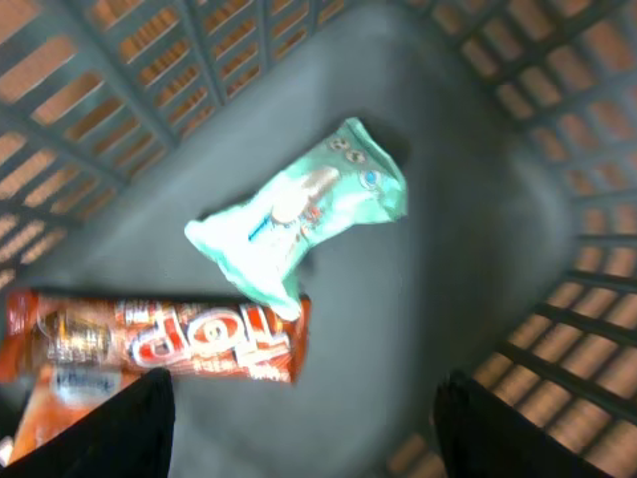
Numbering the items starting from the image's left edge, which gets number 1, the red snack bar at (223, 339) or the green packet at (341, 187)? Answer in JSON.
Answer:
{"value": "the red snack bar"}
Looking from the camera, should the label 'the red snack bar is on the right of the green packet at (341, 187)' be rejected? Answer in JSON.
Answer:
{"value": "yes"}
